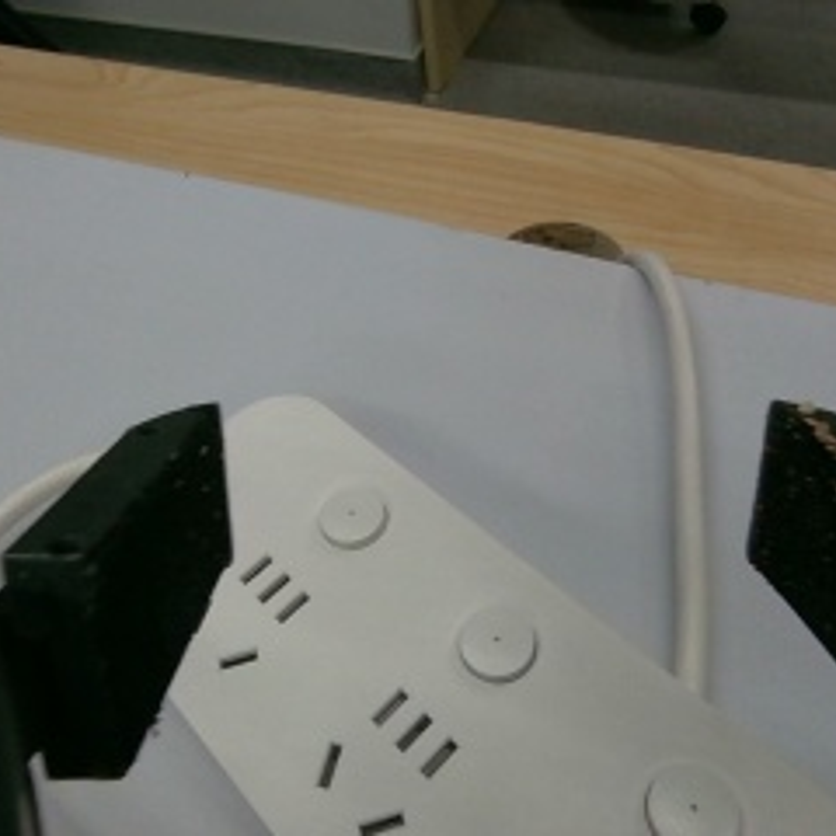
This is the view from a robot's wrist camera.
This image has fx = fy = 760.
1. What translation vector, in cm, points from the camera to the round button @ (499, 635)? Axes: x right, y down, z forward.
(1.2, 4.1, 14.1)
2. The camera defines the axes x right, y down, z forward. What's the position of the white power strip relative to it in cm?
(-0.4, 5.1, 13.7)
